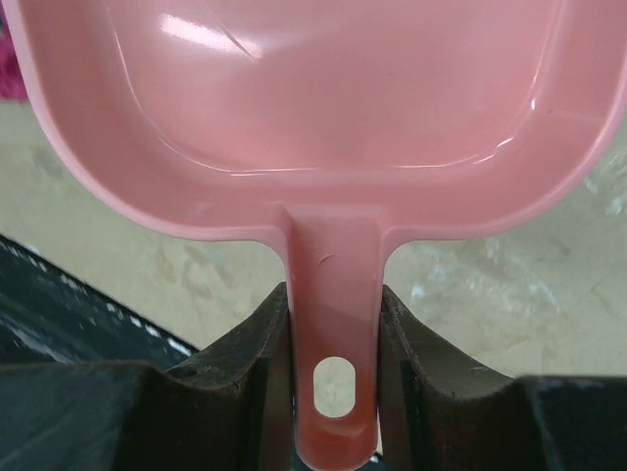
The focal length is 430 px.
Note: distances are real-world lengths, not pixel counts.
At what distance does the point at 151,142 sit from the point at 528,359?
0.245 m

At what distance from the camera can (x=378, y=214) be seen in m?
0.112

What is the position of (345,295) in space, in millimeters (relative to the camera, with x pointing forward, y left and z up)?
(116, -9, -16)

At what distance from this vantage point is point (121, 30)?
117 mm

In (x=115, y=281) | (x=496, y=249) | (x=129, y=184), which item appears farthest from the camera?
(x=115, y=281)

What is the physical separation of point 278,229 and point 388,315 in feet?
0.119

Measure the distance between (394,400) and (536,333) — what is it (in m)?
0.208

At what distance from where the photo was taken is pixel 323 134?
4.95 inches

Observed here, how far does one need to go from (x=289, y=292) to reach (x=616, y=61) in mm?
99

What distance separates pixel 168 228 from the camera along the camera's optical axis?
0.348 ft

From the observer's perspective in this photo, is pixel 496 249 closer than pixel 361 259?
No

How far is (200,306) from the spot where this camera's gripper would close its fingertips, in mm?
176

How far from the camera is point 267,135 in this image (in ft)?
0.415

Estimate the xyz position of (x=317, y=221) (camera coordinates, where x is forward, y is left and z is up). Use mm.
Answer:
(112, -1, 4)

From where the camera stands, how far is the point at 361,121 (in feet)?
0.405

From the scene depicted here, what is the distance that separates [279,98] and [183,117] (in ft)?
0.092

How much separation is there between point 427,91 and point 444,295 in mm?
165

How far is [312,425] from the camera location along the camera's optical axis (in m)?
0.123

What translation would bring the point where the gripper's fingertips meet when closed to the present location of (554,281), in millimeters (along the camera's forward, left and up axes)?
(90, -133, 2)

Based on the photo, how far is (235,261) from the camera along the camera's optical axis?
284 mm

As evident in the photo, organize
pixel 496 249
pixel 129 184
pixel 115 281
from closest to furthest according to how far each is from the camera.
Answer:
1. pixel 129 184
2. pixel 496 249
3. pixel 115 281

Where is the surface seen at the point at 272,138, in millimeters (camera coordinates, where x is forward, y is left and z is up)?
(127, 12, 28)

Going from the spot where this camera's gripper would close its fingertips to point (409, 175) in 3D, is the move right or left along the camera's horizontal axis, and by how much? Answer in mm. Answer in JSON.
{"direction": "right", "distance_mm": 22}

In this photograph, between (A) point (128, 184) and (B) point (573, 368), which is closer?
(A) point (128, 184)

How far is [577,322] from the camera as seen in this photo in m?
0.241

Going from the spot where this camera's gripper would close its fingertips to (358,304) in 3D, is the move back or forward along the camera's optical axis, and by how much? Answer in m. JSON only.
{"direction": "back", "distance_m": 0.032}
